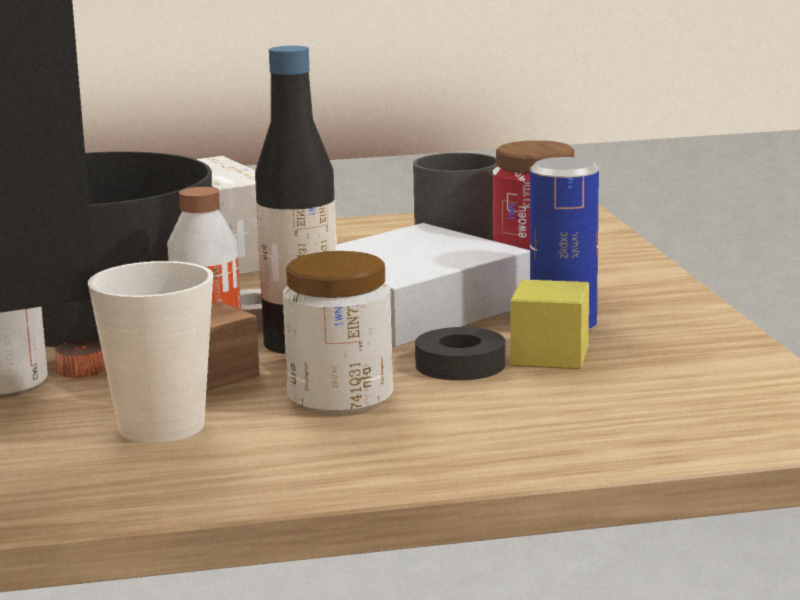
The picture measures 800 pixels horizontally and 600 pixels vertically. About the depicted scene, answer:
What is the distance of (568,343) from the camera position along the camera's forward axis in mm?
1205

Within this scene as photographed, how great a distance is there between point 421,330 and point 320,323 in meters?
0.188

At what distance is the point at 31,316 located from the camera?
46.40 inches

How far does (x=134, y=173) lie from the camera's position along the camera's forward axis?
4.725ft

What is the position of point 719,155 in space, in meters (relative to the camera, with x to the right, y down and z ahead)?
(1.144, -0.517, 5.851)

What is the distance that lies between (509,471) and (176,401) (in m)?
0.228

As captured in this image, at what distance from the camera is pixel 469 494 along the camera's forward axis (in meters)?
1.001

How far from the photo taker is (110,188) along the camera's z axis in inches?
56.94

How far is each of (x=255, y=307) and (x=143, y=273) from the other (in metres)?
0.198

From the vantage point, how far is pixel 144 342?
3.487ft

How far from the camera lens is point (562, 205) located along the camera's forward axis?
4.092 feet

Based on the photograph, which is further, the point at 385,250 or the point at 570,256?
the point at 385,250

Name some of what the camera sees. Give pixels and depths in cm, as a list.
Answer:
- gear (80, 359): 121.6 cm
- bottle (290, 187): 121.8 cm

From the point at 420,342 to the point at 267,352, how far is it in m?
0.127

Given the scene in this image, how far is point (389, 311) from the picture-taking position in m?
1.136

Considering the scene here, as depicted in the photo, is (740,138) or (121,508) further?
(740,138)

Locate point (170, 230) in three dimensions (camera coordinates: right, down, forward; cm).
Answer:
(-18.1, -5.5, 129.0)

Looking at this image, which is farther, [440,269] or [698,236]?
[698,236]
